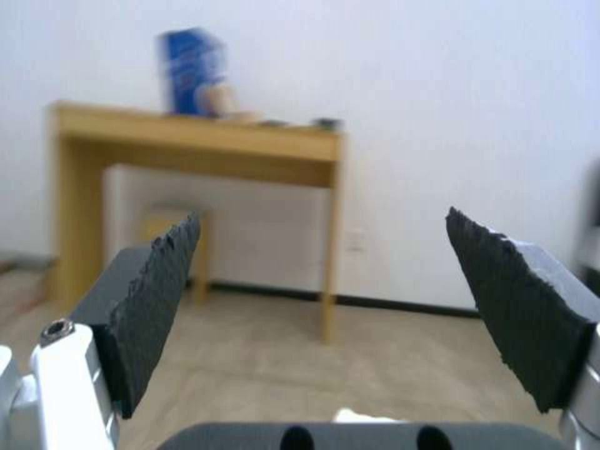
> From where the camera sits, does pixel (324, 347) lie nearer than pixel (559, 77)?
Yes
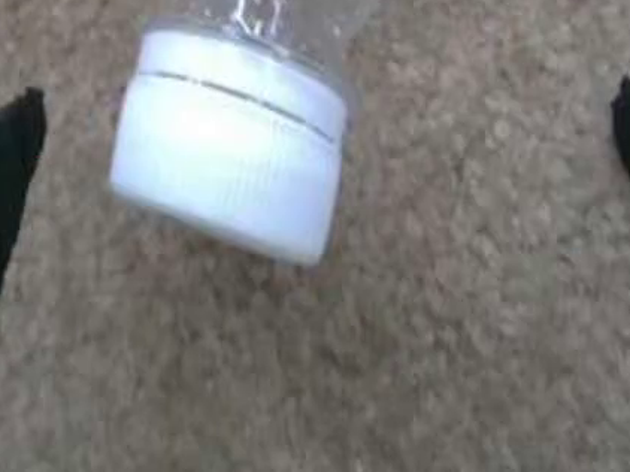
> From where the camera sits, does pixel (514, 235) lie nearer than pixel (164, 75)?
No
